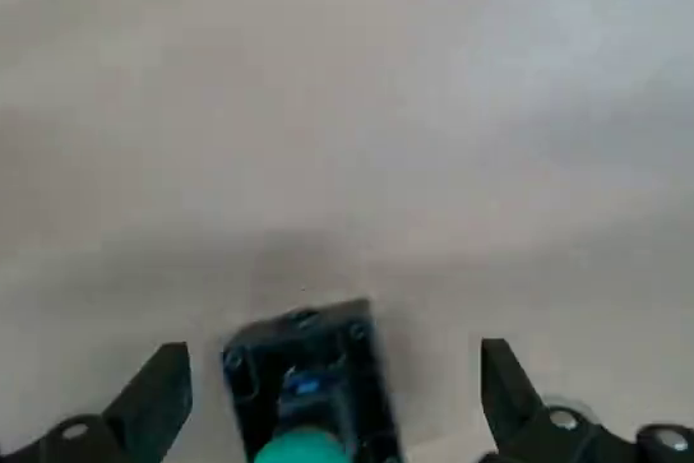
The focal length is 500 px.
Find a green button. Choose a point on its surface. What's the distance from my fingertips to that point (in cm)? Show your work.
Where the fingertips would meet: pixel (340, 343), depth: about 15.6 cm
Green button: pixel (300, 450), depth: about 19.2 cm
Forward = object depth - fingertip depth = 19.2 - 15.6 = 3.6 cm
Right of the fingertips: about -1.8 cm
Down from the fingertips: about 5.5 cm
Distance = sqrt(forward^2 + right^2 + down^2) = sqrt(3.6^2 + (-1.8)^2 + 5.5^2) = 6.8 cm
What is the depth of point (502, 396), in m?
0.114
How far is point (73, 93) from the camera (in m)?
0.259
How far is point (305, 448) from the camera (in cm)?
19.3
